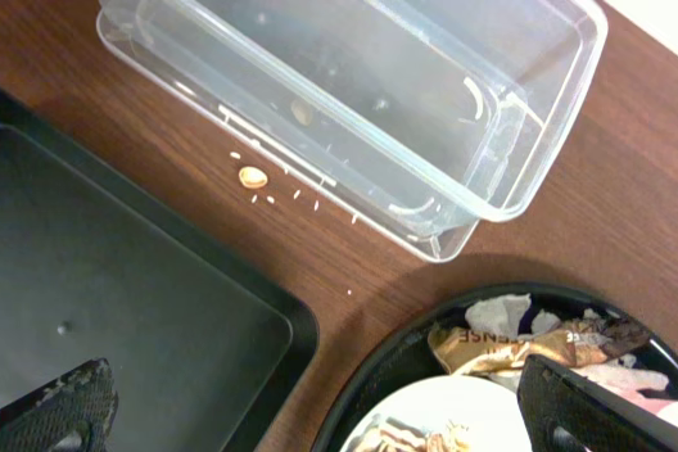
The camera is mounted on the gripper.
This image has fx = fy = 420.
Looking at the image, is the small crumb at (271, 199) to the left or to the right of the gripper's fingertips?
Left
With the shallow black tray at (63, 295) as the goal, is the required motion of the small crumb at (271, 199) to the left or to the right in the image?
Left
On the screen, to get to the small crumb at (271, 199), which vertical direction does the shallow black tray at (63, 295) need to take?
Up
